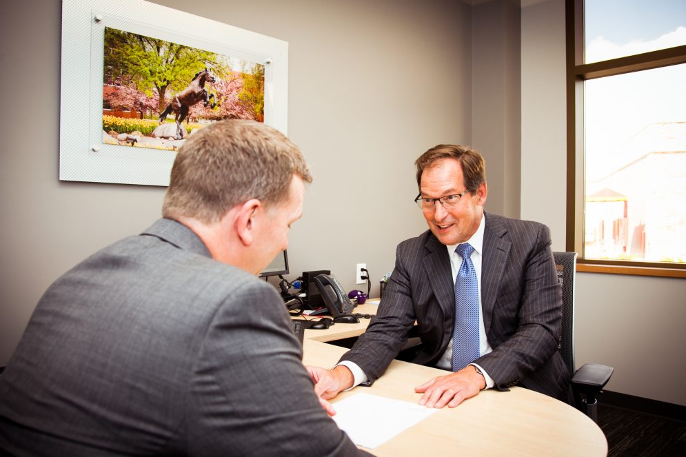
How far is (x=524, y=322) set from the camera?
1.67 meters

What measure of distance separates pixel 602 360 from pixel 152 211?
3087 millimetres

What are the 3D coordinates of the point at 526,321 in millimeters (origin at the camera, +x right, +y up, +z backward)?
(611, -310, -1667)

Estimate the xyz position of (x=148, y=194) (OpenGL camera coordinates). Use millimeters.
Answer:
(-927, 164, -2393)

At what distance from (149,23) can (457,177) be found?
159cm

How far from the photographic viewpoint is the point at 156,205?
2.43m

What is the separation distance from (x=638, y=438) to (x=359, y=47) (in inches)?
115

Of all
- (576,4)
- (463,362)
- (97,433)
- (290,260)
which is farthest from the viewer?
(576,4)

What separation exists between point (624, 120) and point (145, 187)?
10.5 feet

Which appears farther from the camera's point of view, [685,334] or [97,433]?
[685,334]

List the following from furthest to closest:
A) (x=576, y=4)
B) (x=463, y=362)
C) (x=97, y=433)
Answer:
1. (x=576, y=4)
2. (x=463, y=362)
3. (x=97, y=433)

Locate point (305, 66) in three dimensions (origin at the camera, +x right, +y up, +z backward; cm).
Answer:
(-23, 97, -300)

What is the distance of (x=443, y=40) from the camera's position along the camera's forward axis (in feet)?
13.0

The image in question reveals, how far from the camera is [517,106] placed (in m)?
4.10

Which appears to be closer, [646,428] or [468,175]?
[468,175]

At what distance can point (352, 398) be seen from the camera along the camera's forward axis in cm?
134

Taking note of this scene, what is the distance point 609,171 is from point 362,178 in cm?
183

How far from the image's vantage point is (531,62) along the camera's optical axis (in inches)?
154

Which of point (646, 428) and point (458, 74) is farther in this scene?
point (458, 74)

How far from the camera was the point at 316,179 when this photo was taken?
10.1 ft

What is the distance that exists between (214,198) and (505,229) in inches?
50.5

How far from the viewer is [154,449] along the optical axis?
0.62 m

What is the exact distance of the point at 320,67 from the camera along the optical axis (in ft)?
10.1
